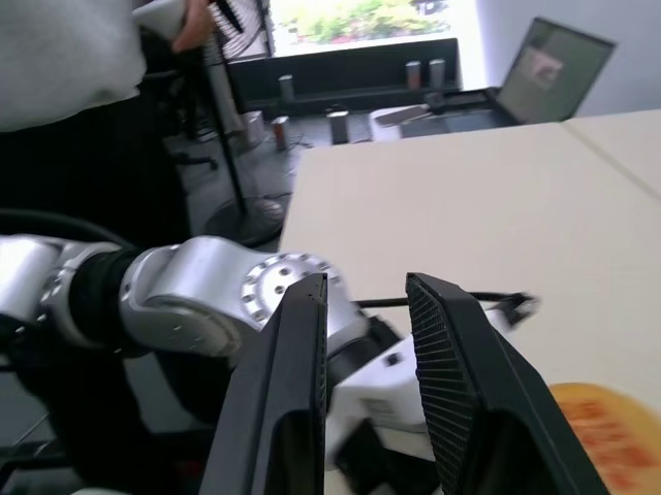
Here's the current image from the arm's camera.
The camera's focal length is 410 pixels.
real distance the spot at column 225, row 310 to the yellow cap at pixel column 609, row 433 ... 200 millimeters.
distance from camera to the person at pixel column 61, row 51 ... 441 millimeters.
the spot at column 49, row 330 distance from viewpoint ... 237 millimeters.
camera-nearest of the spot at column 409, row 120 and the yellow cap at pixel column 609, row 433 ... The yellow cap at pixel column 609, row 433.
